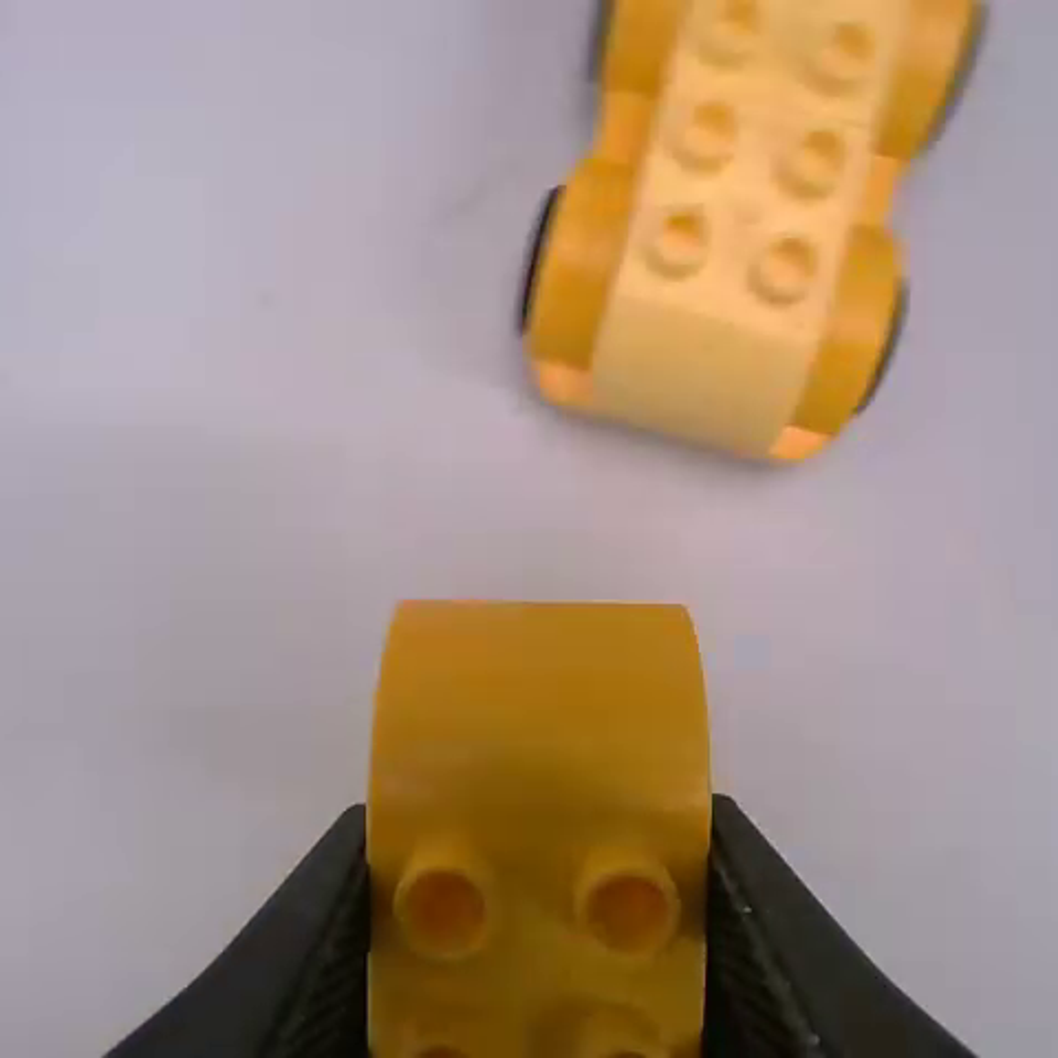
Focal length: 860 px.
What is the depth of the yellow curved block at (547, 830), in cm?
7.9
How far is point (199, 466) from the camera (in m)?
0.170
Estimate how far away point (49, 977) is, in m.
0.171
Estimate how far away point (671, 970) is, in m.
0.078
